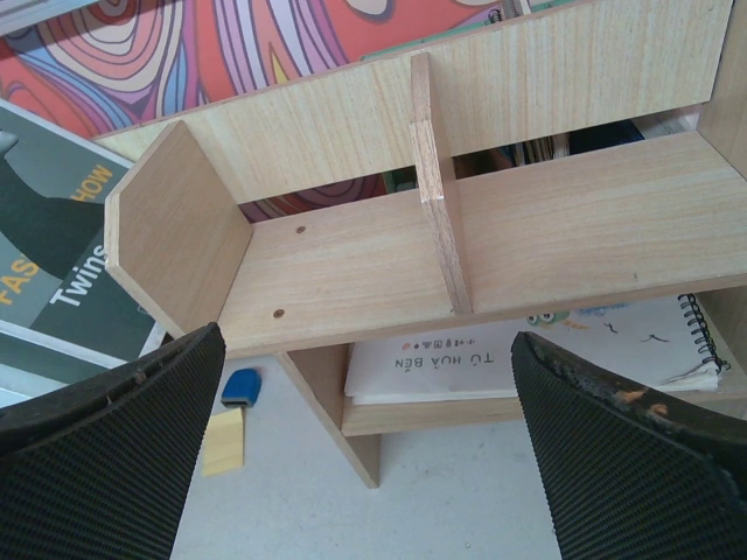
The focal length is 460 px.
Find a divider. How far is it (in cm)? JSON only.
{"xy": [434, 163], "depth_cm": 22.7}
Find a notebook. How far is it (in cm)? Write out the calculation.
Pixel: (655, 343)
Edges: (351, 357), (713, 342)
Size in the image = √((713 − 351)² + (357 − 342)²) = 362 px
True size ≈ 28.4 cm
Distance = focal length × true size ÷ size in the image = 460 × 28.4 ÷ 362 = 36.1 cm
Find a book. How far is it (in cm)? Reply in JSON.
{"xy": [63, 306], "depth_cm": 27.9}
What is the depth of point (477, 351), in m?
0.390
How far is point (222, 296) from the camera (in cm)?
35.2
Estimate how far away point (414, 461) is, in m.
0.485
